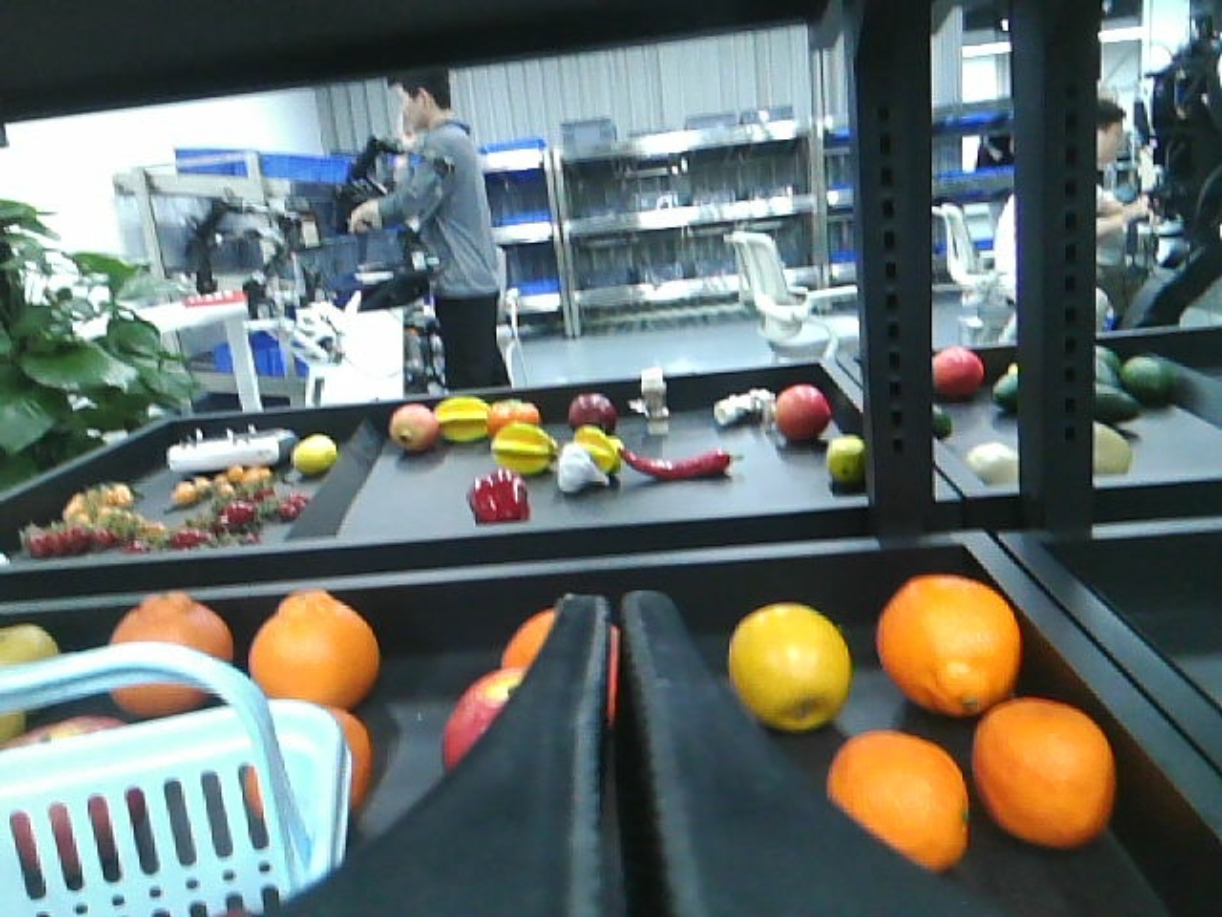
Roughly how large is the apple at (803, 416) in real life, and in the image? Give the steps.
Actual size ≈ 7.9 cm
Edge pixels: (803, 384), (803, 440)
Apparent size = 440 - 384 = 56 px
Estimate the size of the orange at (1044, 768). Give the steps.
Actual size ≈ 7.6 cm
Edge pixels: (1035, 843), (1052, 702)
Apparent size = √((1052 - 1035)² + (843 - 702)²) = 142 px
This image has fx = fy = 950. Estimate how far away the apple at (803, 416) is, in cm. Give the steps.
Depth = focal length × actual size / apparent size = 950 × 7.9 / 56 = 134.0 cm
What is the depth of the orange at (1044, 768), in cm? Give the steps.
Depth = focal length × actual size / apparent size = 950 × 7.6 / 142 = 50.8 cm
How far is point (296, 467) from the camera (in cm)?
143.9
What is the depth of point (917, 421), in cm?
80.2
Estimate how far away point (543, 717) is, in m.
0.088
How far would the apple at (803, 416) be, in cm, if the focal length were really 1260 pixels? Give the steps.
Depth = focal length × actual size / apparent size = 1260 × 7.9 / 56 = 177.8 cm
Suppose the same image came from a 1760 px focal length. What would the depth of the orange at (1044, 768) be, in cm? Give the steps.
Depth = focal length × actual size / apparent size = 1760 × 7.6 / 142 = 94.2 cm
